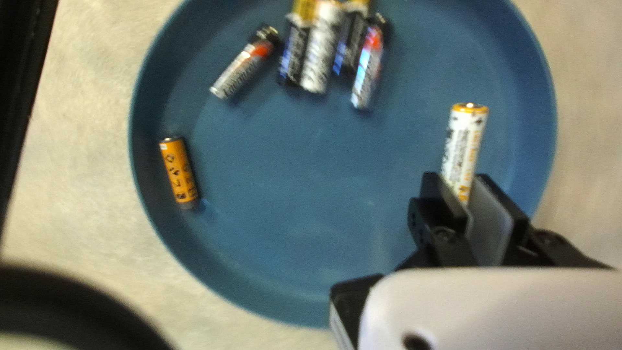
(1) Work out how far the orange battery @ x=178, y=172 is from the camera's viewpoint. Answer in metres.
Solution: Approximately 0.219 metres.
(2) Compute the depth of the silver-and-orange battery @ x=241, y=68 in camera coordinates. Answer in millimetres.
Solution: Approximately 194 millimetres.
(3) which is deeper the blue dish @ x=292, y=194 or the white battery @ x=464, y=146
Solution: The blue dish.
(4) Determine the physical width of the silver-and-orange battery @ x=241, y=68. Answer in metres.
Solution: Approximately 0.014 metres.
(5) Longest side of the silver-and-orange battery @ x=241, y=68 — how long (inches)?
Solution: Approximately 2.0 inches.
